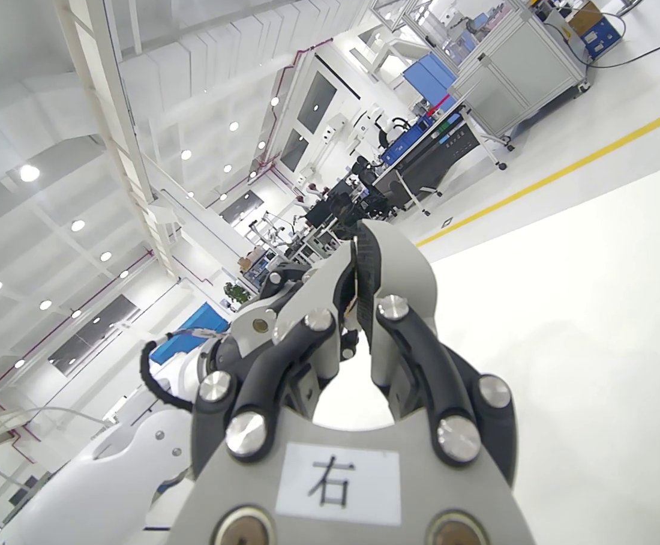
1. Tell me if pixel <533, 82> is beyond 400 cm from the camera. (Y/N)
N
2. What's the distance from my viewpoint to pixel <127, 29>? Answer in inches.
Looks like 117.8 in.
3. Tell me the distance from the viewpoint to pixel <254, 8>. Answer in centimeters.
Maybe 407.0 cm.
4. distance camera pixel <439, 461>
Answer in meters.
Around 0.068 m.
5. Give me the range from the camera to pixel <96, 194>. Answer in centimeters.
504.9 cm.
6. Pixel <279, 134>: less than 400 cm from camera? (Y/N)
N
